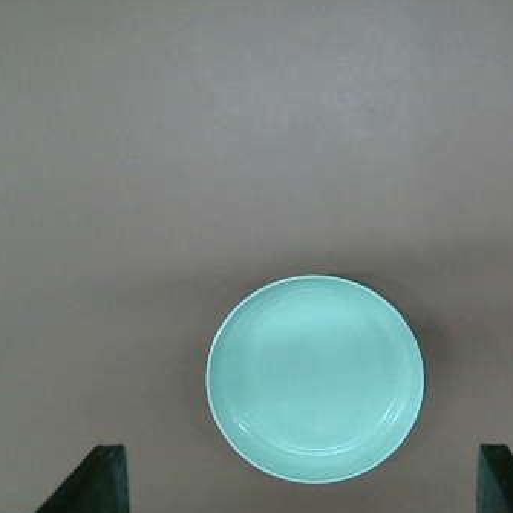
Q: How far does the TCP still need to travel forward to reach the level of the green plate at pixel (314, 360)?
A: Something like 38.6 cm.
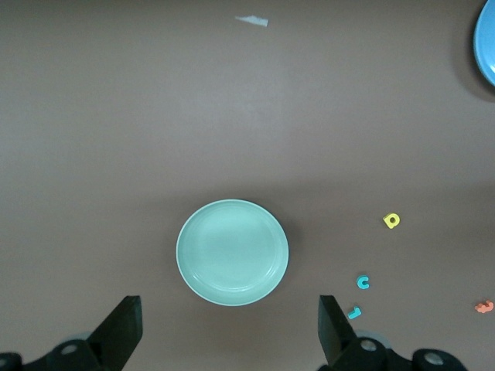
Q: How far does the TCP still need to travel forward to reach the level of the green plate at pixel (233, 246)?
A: Something like 37.6 cm.
